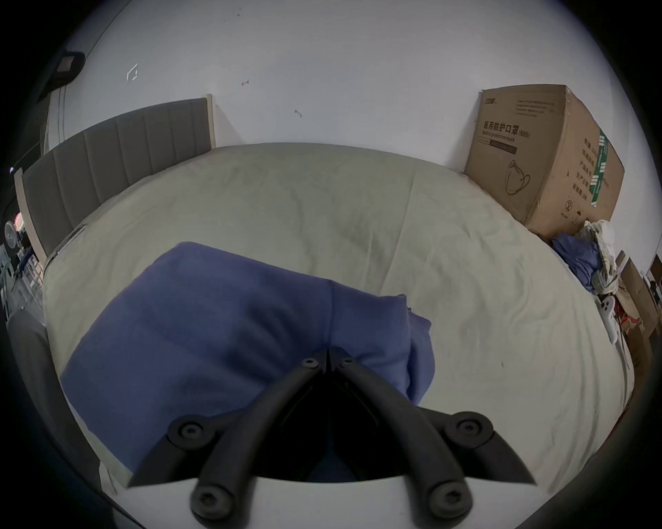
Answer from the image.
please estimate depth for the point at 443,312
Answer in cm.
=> 15.9 cm.
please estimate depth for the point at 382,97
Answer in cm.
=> 70.3 cm.
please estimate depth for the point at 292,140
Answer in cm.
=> 93.1 cm.
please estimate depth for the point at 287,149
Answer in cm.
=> 71.1 cm.
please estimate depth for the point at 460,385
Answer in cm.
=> 10.8 cm.
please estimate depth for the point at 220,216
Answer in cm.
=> 26.0 cm.
